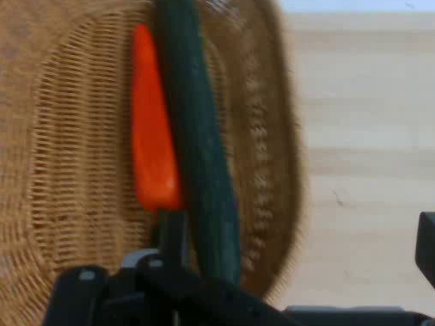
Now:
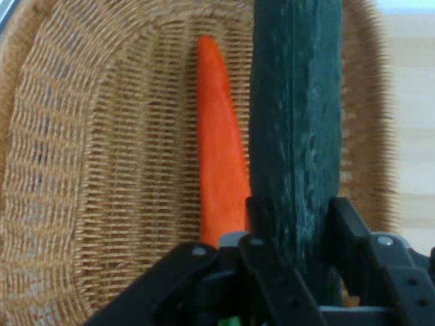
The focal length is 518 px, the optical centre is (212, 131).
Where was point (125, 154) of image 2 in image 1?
[69, 123]
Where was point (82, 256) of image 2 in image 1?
[33, 212]
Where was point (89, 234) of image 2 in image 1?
[39, 192]
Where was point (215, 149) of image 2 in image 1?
[152, 109]
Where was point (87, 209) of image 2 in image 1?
[36, 171]
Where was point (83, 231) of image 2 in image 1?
[33, 190]
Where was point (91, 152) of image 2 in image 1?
[38, 122]
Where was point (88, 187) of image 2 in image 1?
[37, 151]
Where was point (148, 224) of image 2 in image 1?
[93, 180]
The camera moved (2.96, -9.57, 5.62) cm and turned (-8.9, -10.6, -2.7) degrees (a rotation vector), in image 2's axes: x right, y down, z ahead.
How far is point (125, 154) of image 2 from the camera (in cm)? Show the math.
Match in image 1: (69, 123)
Lens distortion: small
Corrected for the turn = (69, 123) rotated by (8.9, 10.6, 2.7) degrees = (169, 39)
Disparity in y = 39 − 154 = -115 px
Pixels from centre = 39 − 131 = -92 px
Depth = (focal length × move down − pixels from centre × move ahead) / disparity = (518 × (-9.57) − (-92) × 5.62) / (-115) = (-4957.26 − (-517.04)) / (-115) = -4440.22 / (-115) = 38.6 cm
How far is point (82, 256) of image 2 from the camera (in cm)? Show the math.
Match in image 1: (33, 212)
Lens distortion: small
Corrected for the turn = (33, 212) rotated by (8.9, 10.6, 2.7) degrees = (135, 123)
Disparity in y = 123 − 256 = -133 px
Pixels from centre = 123 − 131 = -8 px
Depth = (focal length × move down − pixels from centre × move ahead) / disparity = (518 × (-9.57) − (-8) × 5.62) / (-133) = (-4957.26 − (-44.96)) / (-133) = -4912.3 / (-133) = 36.9 cm
